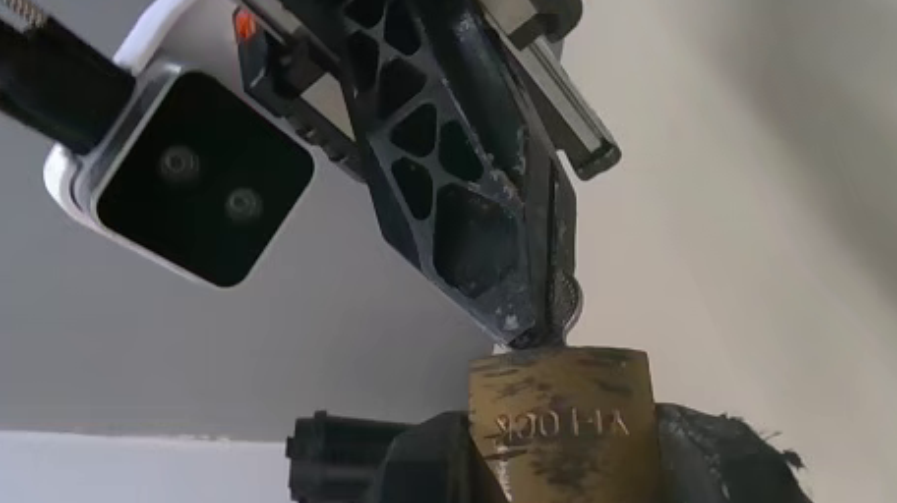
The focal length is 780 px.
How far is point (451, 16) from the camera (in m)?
0.12
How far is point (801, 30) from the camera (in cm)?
23.8
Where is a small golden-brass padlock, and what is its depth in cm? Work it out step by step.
Position in the image: (563, 417)
Edges: (480, 451), (656, 440)
Apparent span = √((656 − 480)² + (451 − 440)²) = 176 px
Physical span ≈ 2.1 cm
Depth = focal length × physical span / apparent span = 780 × 2.1 / 176 = 9.3 cm
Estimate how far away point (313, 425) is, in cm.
59.4
